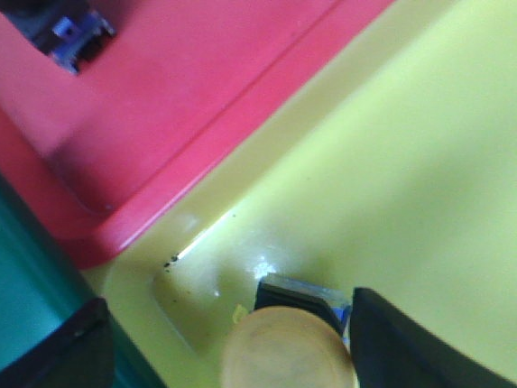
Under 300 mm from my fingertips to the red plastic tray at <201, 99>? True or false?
True
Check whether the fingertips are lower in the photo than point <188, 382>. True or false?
False
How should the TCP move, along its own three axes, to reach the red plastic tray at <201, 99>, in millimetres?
Left: 15 mm, up: 44 mm, forward: 114 mm
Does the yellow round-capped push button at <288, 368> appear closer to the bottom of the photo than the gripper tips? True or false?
True
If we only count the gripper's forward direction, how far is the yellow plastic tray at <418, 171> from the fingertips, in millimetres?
88 mm
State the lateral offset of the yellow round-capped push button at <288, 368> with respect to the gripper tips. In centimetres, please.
Right: 1.3 cm
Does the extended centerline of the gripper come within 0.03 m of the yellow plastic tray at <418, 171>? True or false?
False
